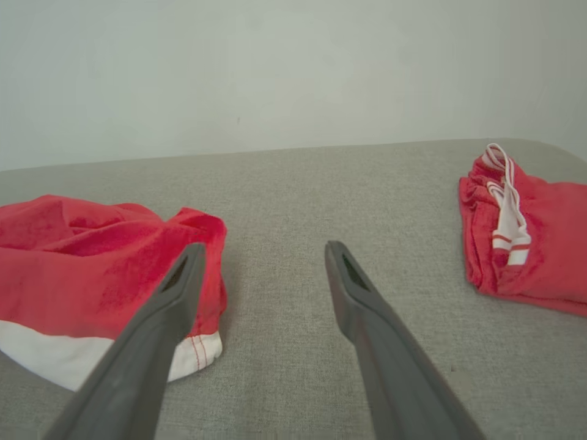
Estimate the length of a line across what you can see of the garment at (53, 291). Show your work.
Real size ≈ 12.2 cm
Edge pixels: (45, 377), (62, 197)
Size in pixels = sqrt((62 - 45)^2 + (377 - 197)^2) = 181 px
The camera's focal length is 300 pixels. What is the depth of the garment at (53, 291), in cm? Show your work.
Distance = focal length * real size / size in pixels = 300 * 12.2 / 181 = 20.2 cm
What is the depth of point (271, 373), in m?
0.18
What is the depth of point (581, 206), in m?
0.24
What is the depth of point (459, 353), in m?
0.18
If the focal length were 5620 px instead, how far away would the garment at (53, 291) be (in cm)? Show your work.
Distance = focal length * real size / size in pixels = 5620 * 12.2 / 181 = 378.8 cm
